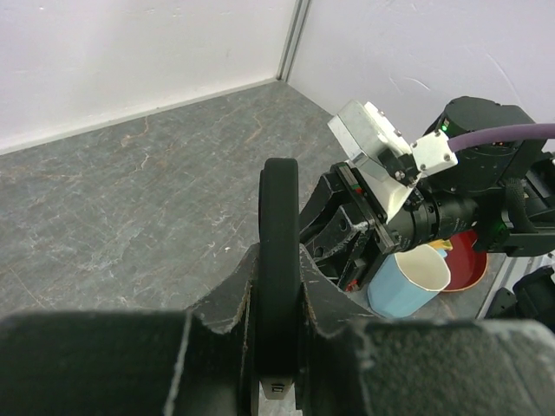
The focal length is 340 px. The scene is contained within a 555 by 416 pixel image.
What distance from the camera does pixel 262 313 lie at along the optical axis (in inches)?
3.63

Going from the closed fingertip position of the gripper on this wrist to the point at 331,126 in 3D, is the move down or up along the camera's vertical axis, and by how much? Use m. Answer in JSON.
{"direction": "up", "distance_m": 0.070}

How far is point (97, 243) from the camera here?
47.6 cm

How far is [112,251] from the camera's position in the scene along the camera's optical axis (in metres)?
0.472

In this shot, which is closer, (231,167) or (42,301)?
(42,301)

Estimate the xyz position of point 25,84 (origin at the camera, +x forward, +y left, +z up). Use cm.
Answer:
(52.8, 40.4, 19.6)

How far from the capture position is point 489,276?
635 millimetres

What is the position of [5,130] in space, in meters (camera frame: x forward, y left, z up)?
(0.547, 0.451, 0.128)

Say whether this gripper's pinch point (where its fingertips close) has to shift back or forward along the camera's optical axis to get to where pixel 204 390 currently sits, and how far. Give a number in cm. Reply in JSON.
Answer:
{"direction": "back", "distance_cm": 10.0}

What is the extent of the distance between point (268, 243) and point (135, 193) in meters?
0.511

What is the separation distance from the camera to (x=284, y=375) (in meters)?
0.091

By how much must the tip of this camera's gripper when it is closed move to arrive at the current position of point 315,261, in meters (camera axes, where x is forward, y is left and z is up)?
(0.105, -0.026, -0.020)

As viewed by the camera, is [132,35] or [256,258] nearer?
[256,258]

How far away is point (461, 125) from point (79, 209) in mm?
510

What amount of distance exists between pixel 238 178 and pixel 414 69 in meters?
0.467

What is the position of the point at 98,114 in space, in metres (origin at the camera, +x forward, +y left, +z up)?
(0.646, 0.353, 0.181)

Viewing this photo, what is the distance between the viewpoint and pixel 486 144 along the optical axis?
0.221m

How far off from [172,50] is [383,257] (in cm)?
63.3

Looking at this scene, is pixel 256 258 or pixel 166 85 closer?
pixel 256 258

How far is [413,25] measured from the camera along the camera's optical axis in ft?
2.346

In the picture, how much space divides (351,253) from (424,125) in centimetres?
64.4

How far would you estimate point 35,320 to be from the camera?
3.5 cm

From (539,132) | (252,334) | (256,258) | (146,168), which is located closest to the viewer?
(252,334)

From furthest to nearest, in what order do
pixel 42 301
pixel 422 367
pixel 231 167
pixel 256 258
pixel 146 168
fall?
pixel 231 167
pixel 146 168
pixel 42 301
pixel 256 258
pixel 422 367

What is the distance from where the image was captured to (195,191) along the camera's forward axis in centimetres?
58.7

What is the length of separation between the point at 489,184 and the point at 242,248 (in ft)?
1.201

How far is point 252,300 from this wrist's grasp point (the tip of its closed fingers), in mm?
55
